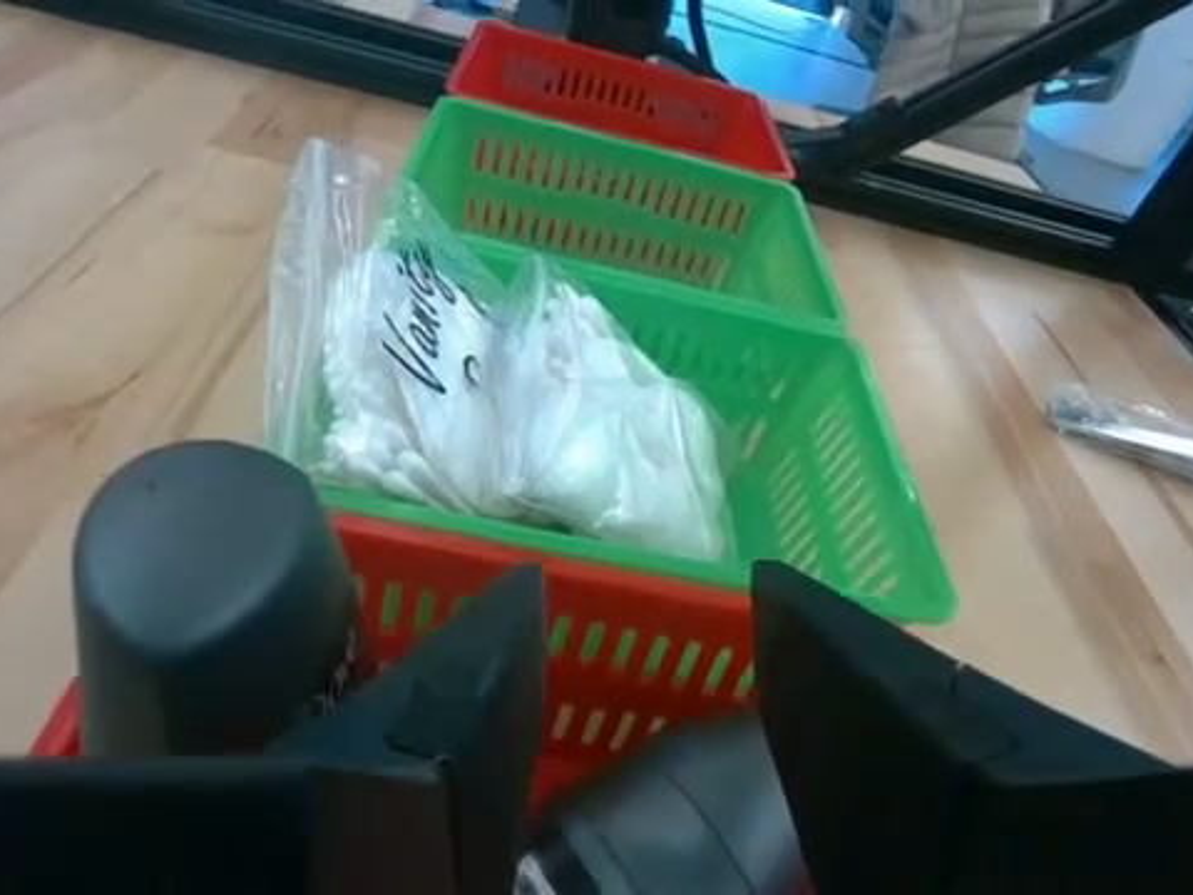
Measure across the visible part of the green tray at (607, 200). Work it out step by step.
Real size ≈ 15.2 cm
Opposite edges: (413, 151), (823, 261)
Size in the image = √((823 - 413)² + (261 - 151)²) = 424 px
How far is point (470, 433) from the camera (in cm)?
18.1
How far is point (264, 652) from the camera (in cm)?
7.9
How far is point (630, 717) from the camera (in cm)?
18.3
